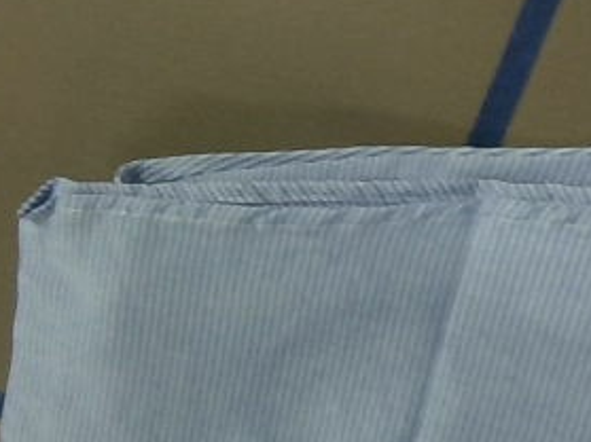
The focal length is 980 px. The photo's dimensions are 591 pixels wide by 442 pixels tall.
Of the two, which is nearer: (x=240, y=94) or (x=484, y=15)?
(x=484, y=15)

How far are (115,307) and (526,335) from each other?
13.5 centimetres

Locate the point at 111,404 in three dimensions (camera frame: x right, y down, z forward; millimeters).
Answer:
(-61, 62, 337)

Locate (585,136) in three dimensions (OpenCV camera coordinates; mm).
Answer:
(84, -24, 276)

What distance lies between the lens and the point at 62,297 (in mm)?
338

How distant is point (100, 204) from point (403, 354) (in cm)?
11.1

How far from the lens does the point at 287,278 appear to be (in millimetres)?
307

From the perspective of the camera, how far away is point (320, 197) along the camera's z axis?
298mm

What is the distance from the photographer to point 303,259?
30.3 centimetres

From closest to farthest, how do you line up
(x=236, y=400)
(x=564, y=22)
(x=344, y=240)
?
(x=564, y=22), (x=344, y=240), (x=236, y=400)

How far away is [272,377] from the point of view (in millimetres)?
314

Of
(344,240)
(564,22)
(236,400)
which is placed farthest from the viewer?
(236,400)

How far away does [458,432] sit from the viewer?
29.2cm

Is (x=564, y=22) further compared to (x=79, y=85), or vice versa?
(x=79, y=85)

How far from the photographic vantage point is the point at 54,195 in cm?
33.0

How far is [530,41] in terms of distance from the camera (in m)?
0.278

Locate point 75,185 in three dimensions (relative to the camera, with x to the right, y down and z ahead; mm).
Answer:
(-71, -12, 326)

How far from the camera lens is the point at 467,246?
285 mm

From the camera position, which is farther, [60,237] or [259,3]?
[60,237]

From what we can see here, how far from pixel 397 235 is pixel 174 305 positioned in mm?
80

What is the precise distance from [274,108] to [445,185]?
0.195 feet

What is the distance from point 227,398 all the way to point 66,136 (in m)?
0.101

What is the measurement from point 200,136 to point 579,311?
0.129m
